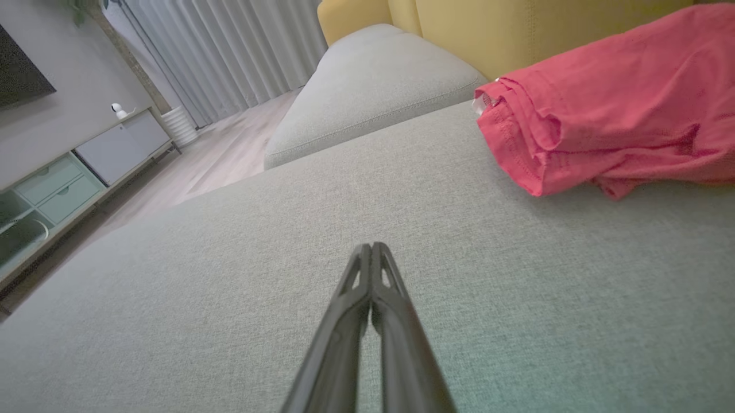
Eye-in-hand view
> depth of the low cabinet seen at (69, 172)
Answer in a sentence.
The range from the camera to the low cabinet seen at (69, 172) is 181.8 cm.
> Need depth of the spot at pixel (390, 123) from the camera. Answer in a sentence.
The depth at the spot at pixel (390, 123) is 61.5 cm.
> Do you think the spot at pixel (124, 79) or the spot at pixel (644, 288) is closer to the camera? Answer in a sentence.
Looking at the spot at pixel (124, 79) and the spot at pixel (644, 288), the camera sits closer to the spot at pixel (644, 288).
> the spot at pixel (491, 333) vs the spot at pixel (313, 304), which is further away
Answer in a sentence.
Given the spot at pixel (491, 333) and the spot at pixel (313, 304), the farther one from the lens is the spot at pixel (313, 304).
> Depth of the spot at pixel (302, 310) from the viewer? Answer in a sentence.
From the viewpoint of this photo, the spot at pixel (302, 310) is 19.6 cm away.
> How far does the camera sit from the spot at pixel (264, 64)? Answer in a sentence.
The spot at pixel (264, 64) is at a depth of 338.2 cm.
